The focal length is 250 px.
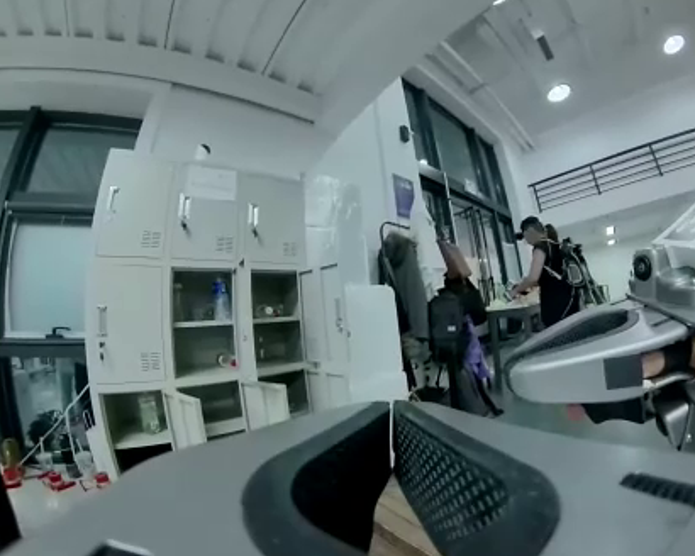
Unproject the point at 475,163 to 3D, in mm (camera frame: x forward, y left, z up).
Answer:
(4410, -2469, 2303)

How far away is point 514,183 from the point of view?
4.645m

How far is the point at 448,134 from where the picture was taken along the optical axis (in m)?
4.043

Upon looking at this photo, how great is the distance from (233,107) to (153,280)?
1446 mm

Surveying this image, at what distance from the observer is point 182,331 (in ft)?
4.063

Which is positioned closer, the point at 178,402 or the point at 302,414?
the point at 178,402

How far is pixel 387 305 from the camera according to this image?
1404 millimetres

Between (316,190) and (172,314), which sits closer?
(172,314)

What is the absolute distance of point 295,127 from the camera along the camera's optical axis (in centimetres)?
189.5

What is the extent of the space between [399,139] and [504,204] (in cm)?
350.1

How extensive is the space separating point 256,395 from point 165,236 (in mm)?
721

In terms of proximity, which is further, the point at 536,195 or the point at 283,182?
the point at 536,195

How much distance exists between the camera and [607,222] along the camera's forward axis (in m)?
3.917

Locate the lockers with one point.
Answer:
(214, 331)

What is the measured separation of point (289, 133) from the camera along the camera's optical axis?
185.3 cm

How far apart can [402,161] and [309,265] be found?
73.64 inches

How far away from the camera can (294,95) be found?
182.0cm

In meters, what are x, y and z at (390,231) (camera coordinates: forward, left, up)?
(1.961, -0.332, 0.367)
